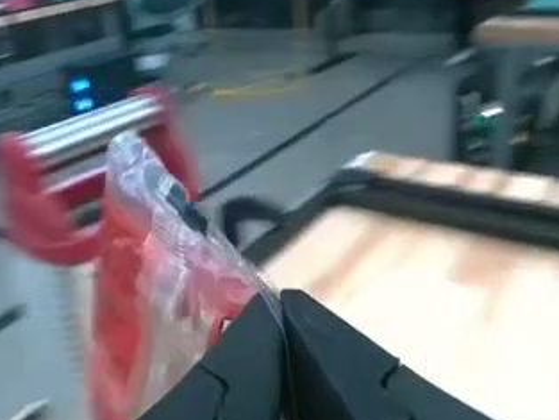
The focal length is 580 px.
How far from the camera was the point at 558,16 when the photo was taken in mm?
1874

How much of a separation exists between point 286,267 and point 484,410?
27.8 cm

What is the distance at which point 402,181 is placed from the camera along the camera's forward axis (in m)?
0.838

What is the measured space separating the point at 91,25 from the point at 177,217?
11.737 feet

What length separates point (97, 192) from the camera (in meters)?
0.339

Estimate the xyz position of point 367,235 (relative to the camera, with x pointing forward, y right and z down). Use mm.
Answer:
(734, 107, 31)

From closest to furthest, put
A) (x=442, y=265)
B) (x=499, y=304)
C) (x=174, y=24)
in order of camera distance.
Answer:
(x=499, y=304) → (x=442, y=265) → (x=174, y=24)

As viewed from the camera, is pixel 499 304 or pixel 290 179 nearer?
pixel 499 304

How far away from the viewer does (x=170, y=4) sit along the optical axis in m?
4.693

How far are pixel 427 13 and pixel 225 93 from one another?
170.9 cm

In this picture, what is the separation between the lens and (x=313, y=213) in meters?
0.770

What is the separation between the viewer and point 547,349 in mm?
522

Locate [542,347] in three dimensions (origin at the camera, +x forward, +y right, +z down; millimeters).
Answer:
(525, 229, 121)

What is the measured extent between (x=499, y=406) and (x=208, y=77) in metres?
4.593

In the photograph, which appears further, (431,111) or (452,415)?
(431,111)

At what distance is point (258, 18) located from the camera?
5280 millimetres

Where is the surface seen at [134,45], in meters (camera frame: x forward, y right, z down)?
(3.526, -0.900, -1.018)

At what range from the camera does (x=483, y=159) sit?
7.722 feet

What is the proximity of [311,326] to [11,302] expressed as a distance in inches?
78.81

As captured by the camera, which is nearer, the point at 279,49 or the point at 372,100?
the point at 372,100

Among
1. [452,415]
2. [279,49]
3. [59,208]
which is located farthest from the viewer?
[279,49]

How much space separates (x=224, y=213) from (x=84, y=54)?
9.750 ft

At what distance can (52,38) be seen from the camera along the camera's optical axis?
10.528 ft
